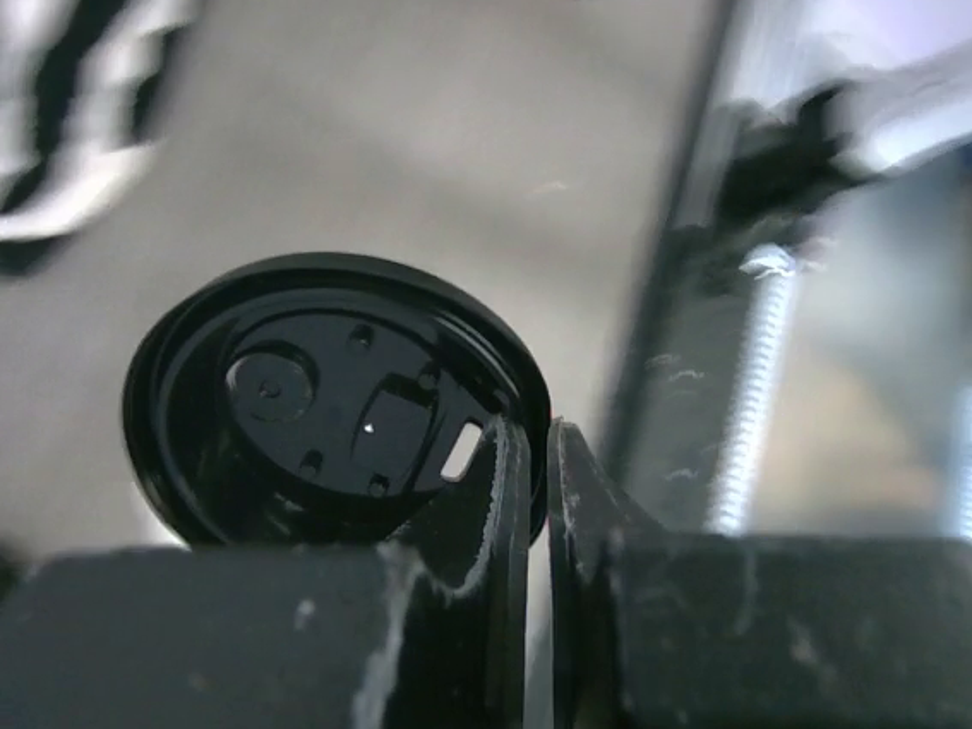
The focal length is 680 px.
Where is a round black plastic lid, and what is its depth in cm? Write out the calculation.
Position in the image: (299, 403)
Opposite edges: (124, 398), (547, 398)
Apparent span = 547 - 124 = 423 px
Real span ≈ 9.0 cm
Distance = focal length · real span / apparent span = 680 · 9.0 / 423 = 14.5 cm
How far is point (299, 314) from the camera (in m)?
0.15
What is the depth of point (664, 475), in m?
0.56
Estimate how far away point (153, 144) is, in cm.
40.1
